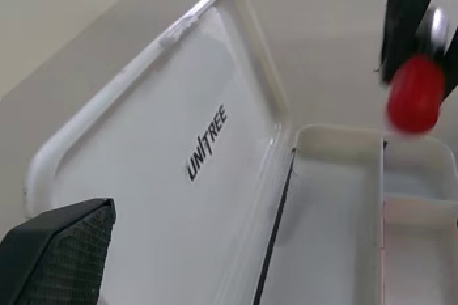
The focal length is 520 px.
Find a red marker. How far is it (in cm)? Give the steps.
Pixel: (416, 93)
Opposite edges: (391, 89), (441, 99)
Span in the image = √((441 - 391)² + (99 - 89)²) = 51 px
Physical span ≈ 1.9 cm
Depth = focal length · physical span / span in the image = 520 · 1.9 / 51 = 19.4 cm
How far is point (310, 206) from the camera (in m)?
0.28
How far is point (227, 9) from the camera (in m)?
0.27
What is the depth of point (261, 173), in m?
0.29
